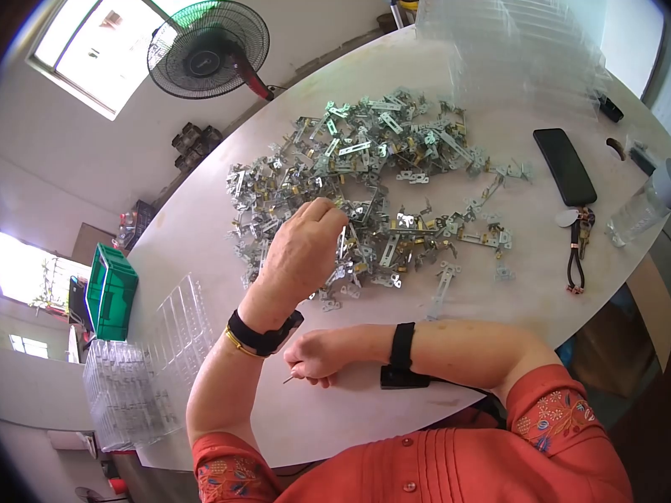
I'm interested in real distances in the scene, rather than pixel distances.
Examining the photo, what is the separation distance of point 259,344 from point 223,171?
1.905 ft

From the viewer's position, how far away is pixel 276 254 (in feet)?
0.950

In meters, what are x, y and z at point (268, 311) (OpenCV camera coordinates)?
(-0.074, 0.065, 0.272)

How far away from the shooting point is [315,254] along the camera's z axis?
27.7 centimetres

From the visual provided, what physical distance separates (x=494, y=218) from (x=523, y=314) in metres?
0.150

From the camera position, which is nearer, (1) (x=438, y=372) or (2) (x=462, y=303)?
(1) (x=438, y=372)

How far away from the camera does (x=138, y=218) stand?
2.379 meters

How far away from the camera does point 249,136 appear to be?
2.281 ft

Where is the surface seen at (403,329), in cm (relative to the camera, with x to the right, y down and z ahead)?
(8.4, 9.8, 30.6)

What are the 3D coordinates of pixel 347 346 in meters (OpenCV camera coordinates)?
(0.014, 0.121, 0.316)

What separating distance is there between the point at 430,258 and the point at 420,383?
0.187 meters

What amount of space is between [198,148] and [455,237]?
8.856 feet

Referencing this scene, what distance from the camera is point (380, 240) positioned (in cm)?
39.1

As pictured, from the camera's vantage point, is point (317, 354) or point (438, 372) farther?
point (317, 354)

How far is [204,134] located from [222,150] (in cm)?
188.8

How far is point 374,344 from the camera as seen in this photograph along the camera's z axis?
0.304 meters

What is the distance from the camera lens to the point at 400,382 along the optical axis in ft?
1.034

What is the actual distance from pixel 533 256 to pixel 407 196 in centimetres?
22.9

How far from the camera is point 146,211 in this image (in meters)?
2.590

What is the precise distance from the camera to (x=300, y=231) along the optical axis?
28.2 cm
